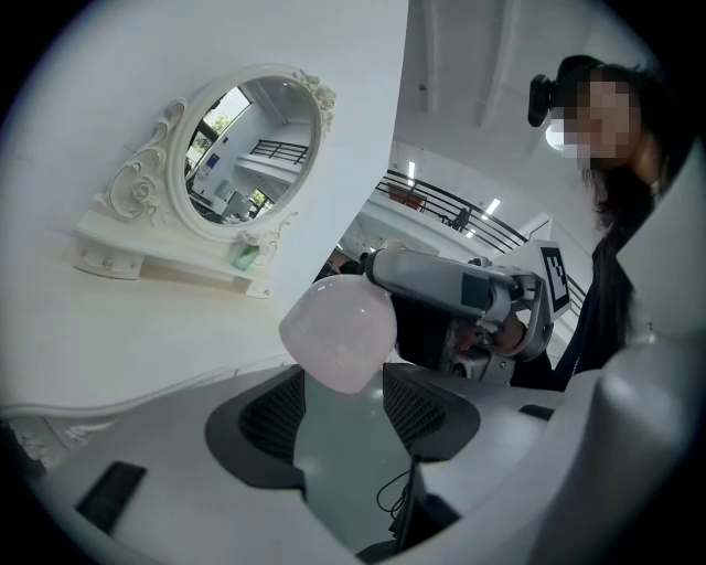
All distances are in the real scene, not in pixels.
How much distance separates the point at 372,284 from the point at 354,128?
95.5 centimetres

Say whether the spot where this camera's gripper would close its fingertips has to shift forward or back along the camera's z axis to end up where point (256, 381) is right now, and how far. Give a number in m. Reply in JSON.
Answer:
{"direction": "back", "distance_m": 0.045}

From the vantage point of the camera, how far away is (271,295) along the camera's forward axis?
27.25 inches

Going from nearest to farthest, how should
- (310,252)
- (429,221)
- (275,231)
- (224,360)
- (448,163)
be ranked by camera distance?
(224,360) → (275,231) → (310,252) → (429,221) → (448,163)

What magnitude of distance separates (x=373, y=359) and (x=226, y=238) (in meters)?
0.63

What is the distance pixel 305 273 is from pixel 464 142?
4.84 m

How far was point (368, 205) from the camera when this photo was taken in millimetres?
3240

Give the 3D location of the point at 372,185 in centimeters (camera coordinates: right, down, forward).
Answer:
(17.4, -76.8, 121.5)

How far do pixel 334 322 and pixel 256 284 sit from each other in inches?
24.44

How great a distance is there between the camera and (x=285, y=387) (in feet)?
0.24

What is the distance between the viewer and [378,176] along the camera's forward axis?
1.21 m

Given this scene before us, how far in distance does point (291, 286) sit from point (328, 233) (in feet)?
1.38

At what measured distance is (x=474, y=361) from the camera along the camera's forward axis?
101 mm

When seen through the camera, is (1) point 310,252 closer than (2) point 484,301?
No

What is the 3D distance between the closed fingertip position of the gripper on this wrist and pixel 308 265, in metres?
1.03

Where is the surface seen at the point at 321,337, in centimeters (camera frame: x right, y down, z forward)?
(-1.7, 3.2, 9.4)

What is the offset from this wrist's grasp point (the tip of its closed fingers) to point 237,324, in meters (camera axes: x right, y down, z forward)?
(-0.335, 0.072, 0.312)

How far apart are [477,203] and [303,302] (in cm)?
583.7

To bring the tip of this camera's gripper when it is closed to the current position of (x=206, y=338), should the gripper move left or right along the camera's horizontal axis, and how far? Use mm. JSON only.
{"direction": "left", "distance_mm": 334}

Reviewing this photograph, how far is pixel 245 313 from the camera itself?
1.619 feet

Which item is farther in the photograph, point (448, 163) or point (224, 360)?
point (448, 163)

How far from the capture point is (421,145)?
3.51 meters

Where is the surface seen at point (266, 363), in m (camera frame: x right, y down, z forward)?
(-0.231, 0.225, 0.403)

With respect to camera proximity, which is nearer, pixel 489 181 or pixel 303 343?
pixel 303 343

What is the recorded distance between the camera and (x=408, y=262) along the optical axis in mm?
93

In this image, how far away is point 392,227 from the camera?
3.20m

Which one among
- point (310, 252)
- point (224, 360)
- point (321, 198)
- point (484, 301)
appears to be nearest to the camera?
point (484, 301)
